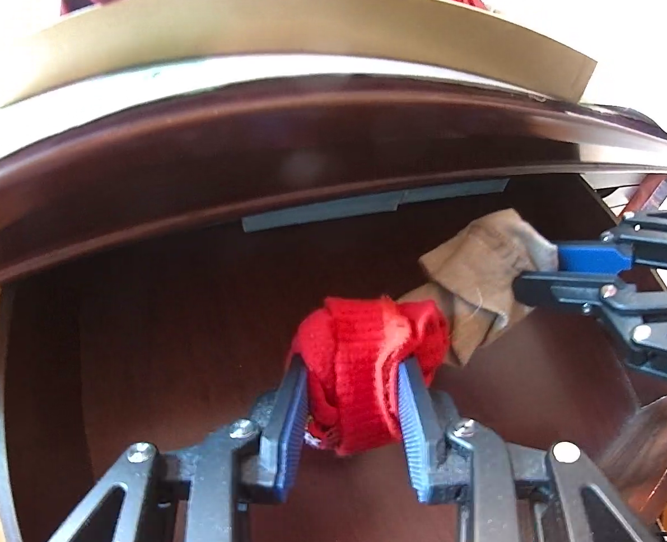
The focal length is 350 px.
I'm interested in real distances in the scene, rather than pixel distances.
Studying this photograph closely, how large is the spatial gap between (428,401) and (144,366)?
177mm

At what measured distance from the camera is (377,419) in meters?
0.102

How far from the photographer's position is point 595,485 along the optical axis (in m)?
0.046

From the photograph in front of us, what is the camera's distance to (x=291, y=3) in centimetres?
9.3

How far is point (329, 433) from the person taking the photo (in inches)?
4.06

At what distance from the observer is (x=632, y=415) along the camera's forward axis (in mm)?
189

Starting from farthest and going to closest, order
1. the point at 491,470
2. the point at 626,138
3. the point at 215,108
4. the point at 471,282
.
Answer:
the point at 626,138 > the point at 471,282 > the point at 215,108 > the point at 491,470

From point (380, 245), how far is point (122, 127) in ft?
0.669

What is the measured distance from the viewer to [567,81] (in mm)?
124

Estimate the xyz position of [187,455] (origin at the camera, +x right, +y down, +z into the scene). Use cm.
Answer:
(-3.7, 4.5, 7.1)

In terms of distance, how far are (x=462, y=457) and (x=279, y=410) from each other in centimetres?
4.8

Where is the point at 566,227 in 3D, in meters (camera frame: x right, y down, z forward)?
(0.213, -0.042, 0.260)

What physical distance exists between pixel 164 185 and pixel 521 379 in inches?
9.28

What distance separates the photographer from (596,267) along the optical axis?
0.125 metres

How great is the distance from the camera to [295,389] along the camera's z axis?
0.095m

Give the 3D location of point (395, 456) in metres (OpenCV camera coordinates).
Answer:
(0.035, 0.107, 0.174)

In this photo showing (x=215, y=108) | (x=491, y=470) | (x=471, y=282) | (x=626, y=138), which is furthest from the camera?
(x=626, y=138)

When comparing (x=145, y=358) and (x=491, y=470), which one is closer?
(x=491, y=470)

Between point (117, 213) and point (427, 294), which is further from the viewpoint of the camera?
point (427, 294)

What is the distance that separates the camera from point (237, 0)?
0.089m

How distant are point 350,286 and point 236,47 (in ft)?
0.546

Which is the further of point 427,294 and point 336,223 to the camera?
point 336,223

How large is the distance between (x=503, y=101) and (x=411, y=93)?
0.048 metres
